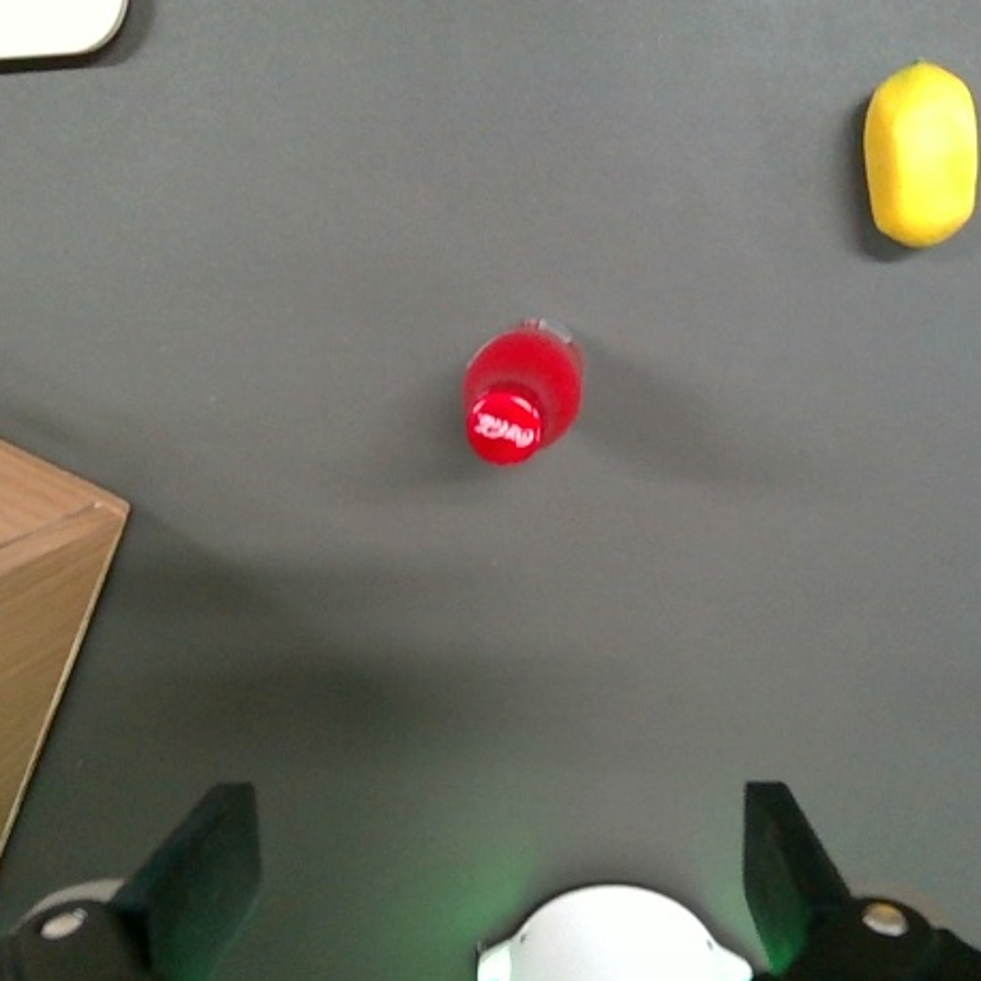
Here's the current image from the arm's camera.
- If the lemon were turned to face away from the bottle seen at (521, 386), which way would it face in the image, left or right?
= right
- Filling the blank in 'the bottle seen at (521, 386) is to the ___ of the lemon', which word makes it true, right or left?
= left
